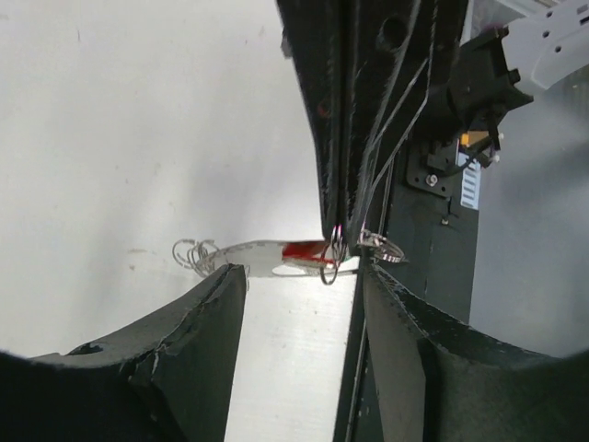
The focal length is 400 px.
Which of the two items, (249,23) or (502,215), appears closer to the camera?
(249,23)

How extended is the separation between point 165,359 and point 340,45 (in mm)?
109

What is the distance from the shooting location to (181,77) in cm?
44.0

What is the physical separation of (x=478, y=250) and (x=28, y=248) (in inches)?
19.79

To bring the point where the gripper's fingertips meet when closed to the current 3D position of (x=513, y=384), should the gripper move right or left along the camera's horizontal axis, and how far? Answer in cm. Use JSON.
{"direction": "right", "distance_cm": 2.1}

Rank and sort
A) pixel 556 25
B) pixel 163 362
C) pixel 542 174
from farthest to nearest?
pixel 542 174, pixel 556 25, pixel 163 362

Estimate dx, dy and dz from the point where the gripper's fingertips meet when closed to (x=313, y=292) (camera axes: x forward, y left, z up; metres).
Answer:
(0.286, -0.017, -0.058)

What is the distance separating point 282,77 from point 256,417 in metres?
0.374

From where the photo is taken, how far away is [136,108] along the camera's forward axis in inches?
16.51

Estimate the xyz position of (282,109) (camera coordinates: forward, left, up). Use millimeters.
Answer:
(468, 14, 130)

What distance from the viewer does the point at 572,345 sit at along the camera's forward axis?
0.530 m

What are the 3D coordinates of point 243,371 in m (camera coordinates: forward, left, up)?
(0.398, 0.051, -0.150)

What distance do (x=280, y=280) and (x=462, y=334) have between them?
0.352 meters

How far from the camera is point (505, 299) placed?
511 millimetres

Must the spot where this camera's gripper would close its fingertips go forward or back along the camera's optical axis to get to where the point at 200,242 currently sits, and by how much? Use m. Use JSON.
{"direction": "forward", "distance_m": 0.262}

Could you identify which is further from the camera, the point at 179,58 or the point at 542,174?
the point at 542,174

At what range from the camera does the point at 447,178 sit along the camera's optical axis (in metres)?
0.513

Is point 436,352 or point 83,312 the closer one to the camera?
point 436,352

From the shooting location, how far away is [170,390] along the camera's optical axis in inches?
2.85

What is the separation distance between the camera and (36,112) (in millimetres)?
390

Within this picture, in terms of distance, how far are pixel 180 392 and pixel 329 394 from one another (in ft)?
1.234

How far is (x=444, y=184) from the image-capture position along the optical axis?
0.509 m

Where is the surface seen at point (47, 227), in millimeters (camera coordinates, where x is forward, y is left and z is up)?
(373, 228, -6)

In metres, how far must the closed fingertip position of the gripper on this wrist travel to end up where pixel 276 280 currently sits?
0.281

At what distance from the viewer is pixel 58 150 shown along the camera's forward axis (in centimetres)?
38.9

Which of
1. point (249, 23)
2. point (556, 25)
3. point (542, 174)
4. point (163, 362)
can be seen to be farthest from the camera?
point (542, 174)

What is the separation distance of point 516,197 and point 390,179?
20.0cm
